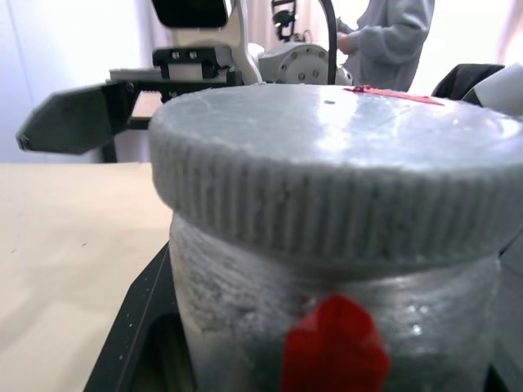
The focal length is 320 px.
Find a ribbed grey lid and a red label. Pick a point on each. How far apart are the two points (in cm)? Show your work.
Ribbed grey lid: at (328, 171), depth: about 5.2 cm
Red label: at (335, 353), depth: about 5.8 cm
Offset across the image: about 3.3 cm
Depth offset = 5.8 - 5.2 = 0.6 cm
Straight-line distance = sqrt(offset across the image^2 + depth offset^2) = sqrt(3.3^2 + 0.6^2) = 3.4 cm
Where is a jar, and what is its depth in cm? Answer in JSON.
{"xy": [309, 193], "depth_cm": 5.2}
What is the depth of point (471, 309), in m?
0.063
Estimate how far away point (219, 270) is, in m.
0.065
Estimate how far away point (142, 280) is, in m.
0.074
